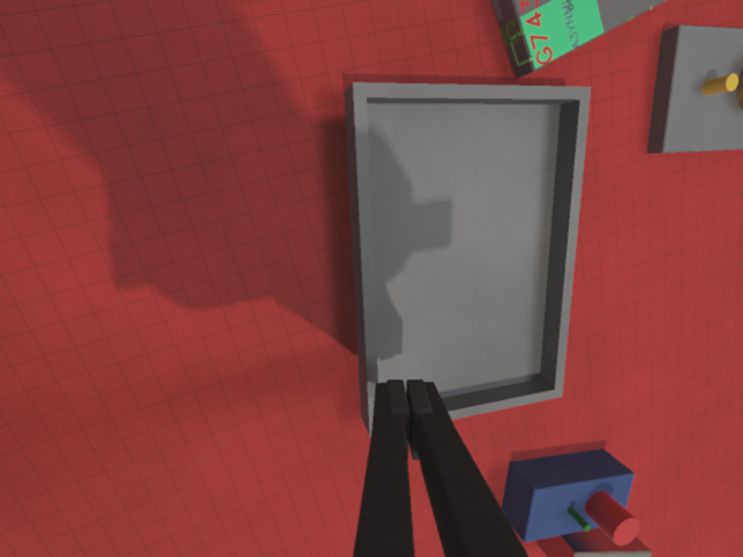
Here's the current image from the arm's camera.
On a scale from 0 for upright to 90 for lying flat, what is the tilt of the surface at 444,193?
90 deg

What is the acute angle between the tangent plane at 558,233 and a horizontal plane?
90 deg

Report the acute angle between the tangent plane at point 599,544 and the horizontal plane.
90 deg

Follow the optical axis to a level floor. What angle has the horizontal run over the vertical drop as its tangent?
21 deg

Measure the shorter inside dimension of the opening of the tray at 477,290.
96mm

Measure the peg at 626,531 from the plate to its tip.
20mm

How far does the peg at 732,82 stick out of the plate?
11mm

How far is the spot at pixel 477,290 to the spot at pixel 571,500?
137mm

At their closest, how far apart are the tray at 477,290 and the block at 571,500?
50mm

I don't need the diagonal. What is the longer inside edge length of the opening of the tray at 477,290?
142mm

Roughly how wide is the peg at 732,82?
8mm

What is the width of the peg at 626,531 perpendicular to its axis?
18mm

